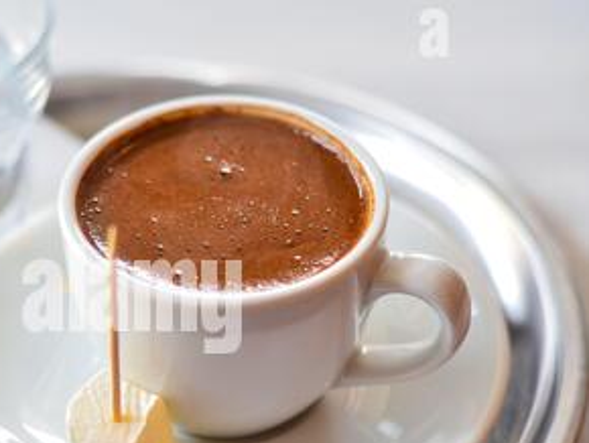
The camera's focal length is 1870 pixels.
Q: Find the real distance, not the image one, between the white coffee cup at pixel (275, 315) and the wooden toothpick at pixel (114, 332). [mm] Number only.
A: 32
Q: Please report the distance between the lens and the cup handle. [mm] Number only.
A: 390
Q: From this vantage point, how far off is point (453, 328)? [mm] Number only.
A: 380
